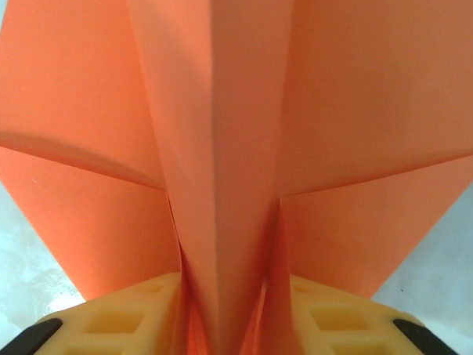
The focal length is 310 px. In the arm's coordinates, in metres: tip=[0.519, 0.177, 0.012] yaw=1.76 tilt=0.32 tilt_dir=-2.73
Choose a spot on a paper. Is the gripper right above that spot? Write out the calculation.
Paper: pixel (119, 57)
Spot straight below the gripper: (228, 286)
Error right in the image ≈ -0.028 m
Error up in the image ≈ 0.065 m
Image right, in the arm's axes = (cos(yaw), sin(yaw)) = (cos(1.76), sin(1.76)) = (-0.188, 0.982)
Image up, in the arm's axes = (-sin(yaw), cos(yaw)) = (-0.982, -0.188)
Move = error right * image right + error up * image up = -0.028 * (-0.188, 0.982) + 0.065 * (-0.982, -0.188) = (-0.059, -0.040) m
Target = tip + move = (0.519, 0.177) + (-0.059, -0.040) = (0.460, 0.137) m
Distance to move = sqrt((-0.059)^2 + (-0.040)^2) = 0.071 m
Lined up (within 0.02 m)? 0.071 >= 0.02, so no
